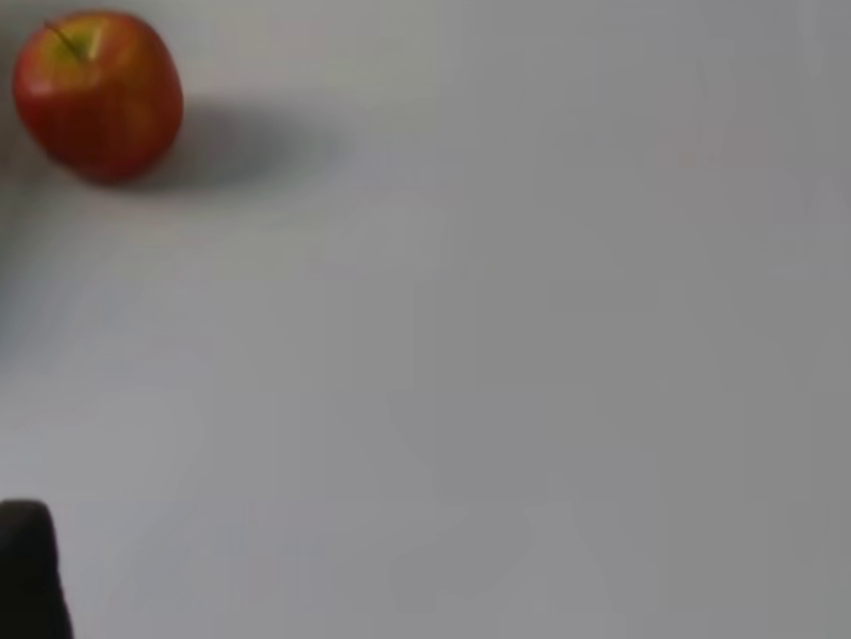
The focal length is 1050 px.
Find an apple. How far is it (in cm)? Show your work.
Position in the image: (98, 96)
Edges: (69, 16), (129, 179)
Apparent size = √((129 − 69)² + (179 − 16)²) = 174 px
Actual size ≈ 8.3 cm
Distance from the camera = focal length × actual size / apparent size = 1050 × 8.3 / 174 = 50.1 cm
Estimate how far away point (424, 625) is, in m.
0.39
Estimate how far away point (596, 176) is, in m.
0.53
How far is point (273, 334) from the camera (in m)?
0.47
